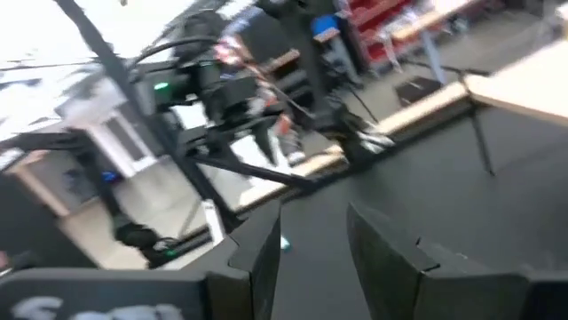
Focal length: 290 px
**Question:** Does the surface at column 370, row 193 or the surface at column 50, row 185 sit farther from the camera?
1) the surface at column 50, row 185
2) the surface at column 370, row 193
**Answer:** 1) the surface at column 50, row 185

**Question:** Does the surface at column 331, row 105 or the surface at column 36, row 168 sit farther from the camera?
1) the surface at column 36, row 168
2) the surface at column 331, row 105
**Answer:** 1) the surface at column 36, row 168

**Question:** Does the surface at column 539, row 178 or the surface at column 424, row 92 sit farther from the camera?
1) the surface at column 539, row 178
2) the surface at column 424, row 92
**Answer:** 2) the surface at column 424, row 92

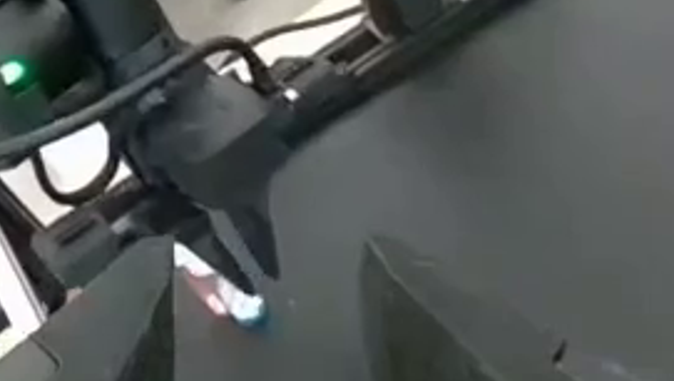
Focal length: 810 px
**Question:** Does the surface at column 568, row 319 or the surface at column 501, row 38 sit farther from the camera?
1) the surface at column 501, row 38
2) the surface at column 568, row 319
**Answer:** 1) the surface at column 501, row 38

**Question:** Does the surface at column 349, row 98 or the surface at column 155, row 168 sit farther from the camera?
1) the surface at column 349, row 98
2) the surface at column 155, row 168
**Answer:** 1) the surface at column 349, row 98

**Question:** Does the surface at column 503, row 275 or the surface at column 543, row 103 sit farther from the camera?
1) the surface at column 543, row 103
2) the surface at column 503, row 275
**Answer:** 1) the surface at column 543, row 103

